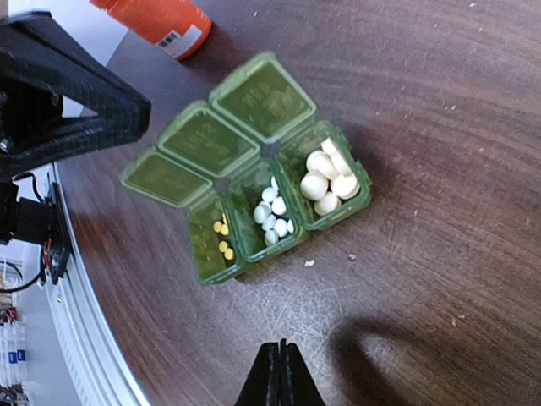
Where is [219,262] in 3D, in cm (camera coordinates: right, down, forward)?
(-2.8, 3.1, 14.2)

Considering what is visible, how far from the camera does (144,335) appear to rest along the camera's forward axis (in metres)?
0.174

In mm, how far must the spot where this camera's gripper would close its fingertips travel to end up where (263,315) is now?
38

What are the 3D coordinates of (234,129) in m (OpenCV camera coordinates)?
(-0.016, -0.028, 0.110)

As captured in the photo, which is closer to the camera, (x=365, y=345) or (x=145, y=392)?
(x=365, y=345)

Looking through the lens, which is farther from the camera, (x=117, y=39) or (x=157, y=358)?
(x=117, y=39)

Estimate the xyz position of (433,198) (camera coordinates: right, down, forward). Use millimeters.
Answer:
(62, -1, 101)

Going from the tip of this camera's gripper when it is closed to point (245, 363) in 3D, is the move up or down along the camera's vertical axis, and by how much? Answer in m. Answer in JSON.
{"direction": "down", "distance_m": 0.026}

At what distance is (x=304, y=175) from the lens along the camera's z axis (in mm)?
127

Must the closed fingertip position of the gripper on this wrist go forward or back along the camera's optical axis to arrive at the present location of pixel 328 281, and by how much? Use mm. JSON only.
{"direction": "forward", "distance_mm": 25}

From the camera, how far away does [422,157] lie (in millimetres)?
107

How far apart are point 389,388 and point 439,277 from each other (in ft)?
0.158

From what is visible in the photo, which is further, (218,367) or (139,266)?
(139,266)

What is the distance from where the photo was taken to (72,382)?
226 millimetres

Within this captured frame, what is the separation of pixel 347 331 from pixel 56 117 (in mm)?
160

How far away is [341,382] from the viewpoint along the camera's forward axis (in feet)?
0.329

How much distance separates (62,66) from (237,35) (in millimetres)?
156

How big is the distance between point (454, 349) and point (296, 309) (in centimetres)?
6.9

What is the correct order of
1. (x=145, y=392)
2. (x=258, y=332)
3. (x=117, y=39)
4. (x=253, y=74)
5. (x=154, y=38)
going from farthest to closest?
(x=117, y=39)
(x=154, y=38)
(x=145, y=392)
(x=258, y=332)
(x=253, y=74)

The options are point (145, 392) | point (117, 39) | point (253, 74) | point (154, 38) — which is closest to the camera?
point (253, 74)

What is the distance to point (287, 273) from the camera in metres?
0.128

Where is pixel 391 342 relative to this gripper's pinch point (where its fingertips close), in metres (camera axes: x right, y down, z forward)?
(0.044, 0.000, 0.003)

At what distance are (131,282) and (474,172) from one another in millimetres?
227

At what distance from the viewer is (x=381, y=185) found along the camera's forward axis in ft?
0.376

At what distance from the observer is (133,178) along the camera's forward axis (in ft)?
0.380

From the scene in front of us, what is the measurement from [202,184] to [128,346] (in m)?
0.151

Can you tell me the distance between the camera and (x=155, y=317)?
0.562ft
